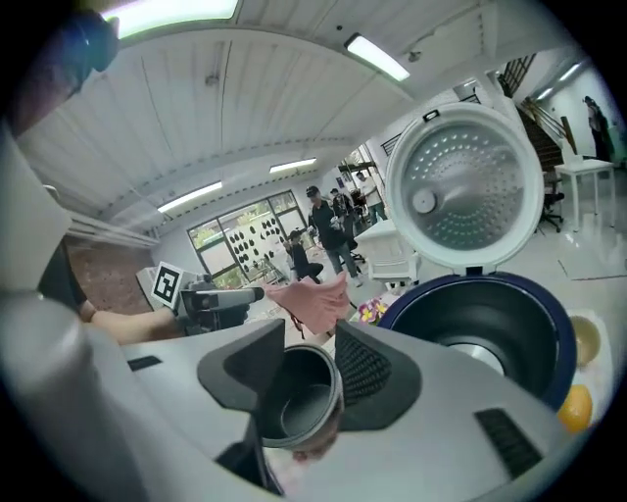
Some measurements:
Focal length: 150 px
Query: Depth-wise, the point at (293, 295) or the point at (248, 126): which comes first?
Result: point at (293, 295)
Query: How much distance separates the camera from the point at (284, 270)? Measure in m. Leave out the unit.
Result: 4.04
Query: Could you estimate how far the point at (202, 137) is from the camera? Measure in m. Leave out the unit.
Result: 1.44
Query: Figure out whether the point at (303, 152) or the point at (270, 176) is nearer the camera.
Result: point at (303, 152)
Query: What's the z-distance of the point at (289, 200) from the camera? Measure in m. Leave out the unit.
Result: 4.88
